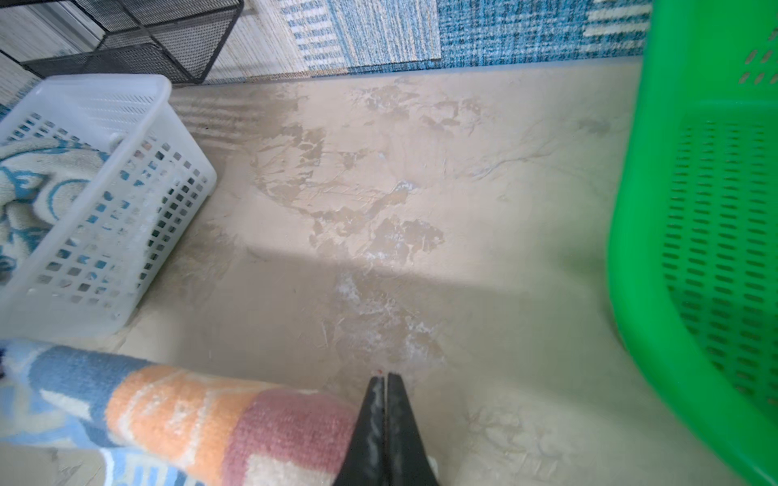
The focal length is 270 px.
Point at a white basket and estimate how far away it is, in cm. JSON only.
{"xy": [74, 292], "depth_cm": 23.1}
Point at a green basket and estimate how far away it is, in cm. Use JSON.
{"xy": [693, 258], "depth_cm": 15.9}
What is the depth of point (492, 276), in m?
0.201
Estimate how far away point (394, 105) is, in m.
0.306
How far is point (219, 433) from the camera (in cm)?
10.7
